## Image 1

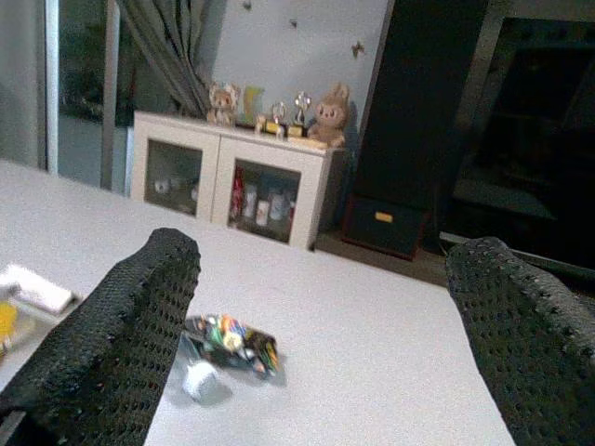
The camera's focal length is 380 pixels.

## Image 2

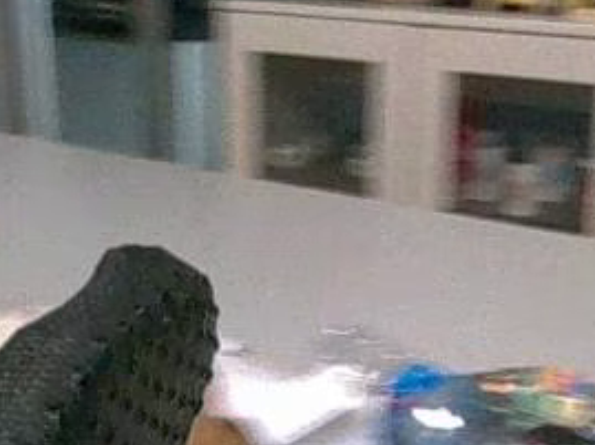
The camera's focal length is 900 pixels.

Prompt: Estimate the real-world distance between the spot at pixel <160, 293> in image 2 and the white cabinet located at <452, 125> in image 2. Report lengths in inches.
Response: 48.1 in

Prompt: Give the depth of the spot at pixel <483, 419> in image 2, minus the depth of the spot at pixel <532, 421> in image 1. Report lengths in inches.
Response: 13.7 in

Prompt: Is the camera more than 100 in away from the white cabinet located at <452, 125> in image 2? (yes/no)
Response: No

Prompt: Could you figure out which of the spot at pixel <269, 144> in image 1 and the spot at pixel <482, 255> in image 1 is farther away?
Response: The spot at pixel <269, 144> in image 1

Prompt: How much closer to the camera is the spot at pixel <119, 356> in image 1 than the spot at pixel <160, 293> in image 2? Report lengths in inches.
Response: 1.0 in

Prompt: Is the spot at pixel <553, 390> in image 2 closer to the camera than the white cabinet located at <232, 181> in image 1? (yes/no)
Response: Yes

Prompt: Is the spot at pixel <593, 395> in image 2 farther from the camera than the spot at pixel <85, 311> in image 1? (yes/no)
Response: Yes

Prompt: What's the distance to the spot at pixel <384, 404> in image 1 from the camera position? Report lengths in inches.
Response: 14.7 in

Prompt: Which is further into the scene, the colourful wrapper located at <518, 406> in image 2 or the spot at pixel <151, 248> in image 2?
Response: The colourful wrapper located at <518, 406> in image 2

